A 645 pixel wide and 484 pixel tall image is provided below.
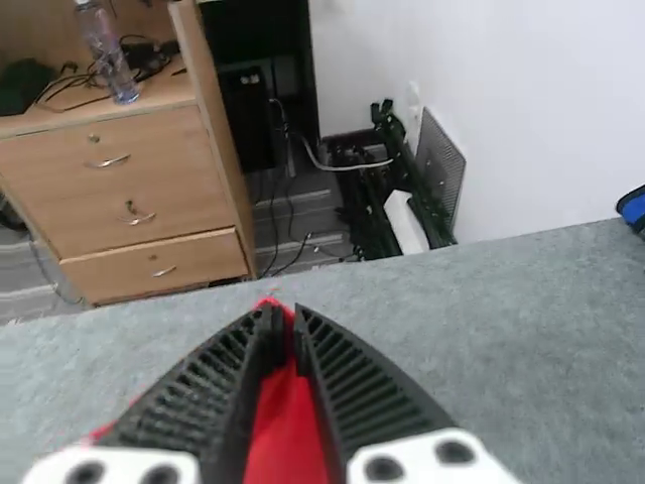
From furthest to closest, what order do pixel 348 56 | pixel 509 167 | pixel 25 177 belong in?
1. pixel 348 56
2. pixel 25 177
3. pixel 509 167

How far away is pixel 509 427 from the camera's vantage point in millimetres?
346

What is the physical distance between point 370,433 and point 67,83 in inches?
53.01

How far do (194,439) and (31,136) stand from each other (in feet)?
3.948

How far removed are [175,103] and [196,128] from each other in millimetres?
74

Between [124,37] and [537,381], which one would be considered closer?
[537,381]

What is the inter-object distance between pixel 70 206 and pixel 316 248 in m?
0.725

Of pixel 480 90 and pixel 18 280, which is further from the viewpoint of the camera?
pixel 18 280

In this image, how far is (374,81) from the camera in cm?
154.3

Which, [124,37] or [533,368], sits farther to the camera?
[124,37]

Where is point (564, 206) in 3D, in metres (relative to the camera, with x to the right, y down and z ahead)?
(0.392, -0.048, 0.726)

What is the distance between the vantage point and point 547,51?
68.5cm

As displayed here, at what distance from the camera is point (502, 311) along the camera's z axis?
0.406m

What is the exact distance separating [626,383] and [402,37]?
1.109 metres

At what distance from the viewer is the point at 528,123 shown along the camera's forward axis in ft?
2.545

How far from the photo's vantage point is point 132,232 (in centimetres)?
128.0

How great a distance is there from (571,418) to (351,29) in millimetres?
1332

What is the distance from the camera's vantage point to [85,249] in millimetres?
1309

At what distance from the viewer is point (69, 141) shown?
1.083 meters

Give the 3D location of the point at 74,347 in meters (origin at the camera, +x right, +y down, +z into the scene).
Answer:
(-0.245, 0.112, 0.465)

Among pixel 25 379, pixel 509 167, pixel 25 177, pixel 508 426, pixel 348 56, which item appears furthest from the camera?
pixel 348 56

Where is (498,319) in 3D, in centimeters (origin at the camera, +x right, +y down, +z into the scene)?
(15.9, 7.2, 40.2)

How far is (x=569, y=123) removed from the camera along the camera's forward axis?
672 mm
